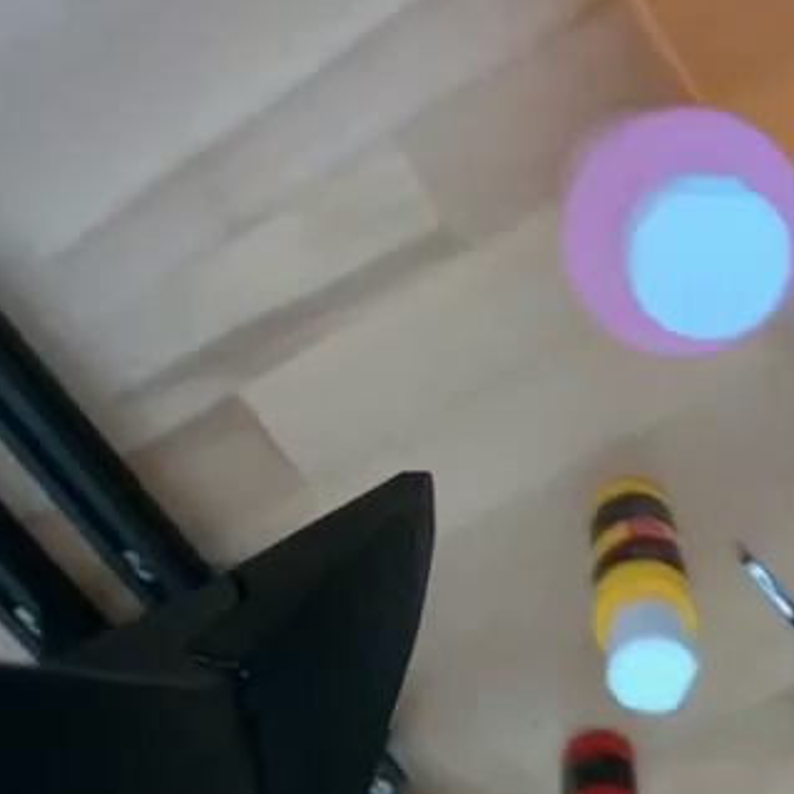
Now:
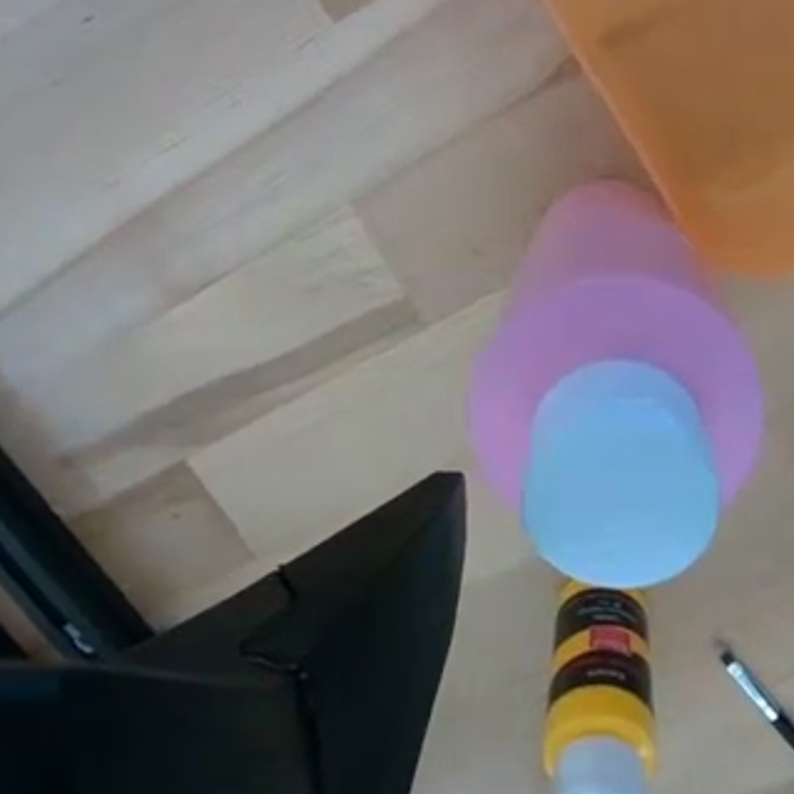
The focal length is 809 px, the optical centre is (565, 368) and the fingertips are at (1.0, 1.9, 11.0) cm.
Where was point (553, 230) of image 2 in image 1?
[591, 142]
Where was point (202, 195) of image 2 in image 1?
[257, 133]
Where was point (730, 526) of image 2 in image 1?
[747, 432]
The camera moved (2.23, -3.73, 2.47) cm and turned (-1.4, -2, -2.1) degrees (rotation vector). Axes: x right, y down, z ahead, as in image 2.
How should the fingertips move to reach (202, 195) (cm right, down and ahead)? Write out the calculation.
In image 1: (257, 133)
Lens distortion: small
Corrected for the turn = (257, 133) rotated by (1.4, 2, 2.1) degrees = (296, 104)
Disparity in x = 296 - 202 = 94 px
Pixels from centre = 296 - 565 = -269 px
Depth = (focal length * move right - pixels from centre * move ahead) / disparity = (809 * 2.23 - (-269) * 2.47) / 94 = (1804.07 - (-664.43)) / 94 = 2468.5 / 94 = 26.3 cm
Right of the camera = (x - centre x) * depth / focal length = (202 - 565) * 26.3 / 809 = -11.8 cm
Down from the camera = (y - centre y) * depth / focal length = (195 - 368) * 26.3 / 809 = -5.6 cm
From the fingertips = (right, down, depth) - fingertips = (-11.8, -5.6, 26.3) - (1.0, 1.9, 11.0) = (-12.8, -7.5, 15.3) cm
Between the fingers? no
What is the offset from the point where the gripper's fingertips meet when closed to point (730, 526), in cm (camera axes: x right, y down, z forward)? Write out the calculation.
In image 1: (747, 432)
Lens distortion: small
Corrected for the turn = (747, 432) rotated by (1.4, 2, 2.1) degrees = (774, 420)
Disparity in y = 420 - 526 = -106 px
Pixels from centre = 420 - 368 = 52 px
Depth = (focal length * move down - pixels from centre * move ahead) / disparity = (809 * (-3.73) - 52 * 2.47) / (-106) = (-3017.57 - 128.44) / (-106) = -3146.01 / (-106) = 29.7 cm
Right of the camera = (x - centre x) * depth / focal length = (730 - 565) * 29.7 / 809 = 6.1 cm
Down from the camera = (y - centre y) * depth / focal length = (526 - 368) * 29.7 / 809 = 5.8 cm
From the fingertips = (right, down, depth) - fingertips = (6.1, 5.8, 29.7) - (1.0, 1.9, 11.0) = (5.1, 3.9, 18.7) cm
Between the fingers? no
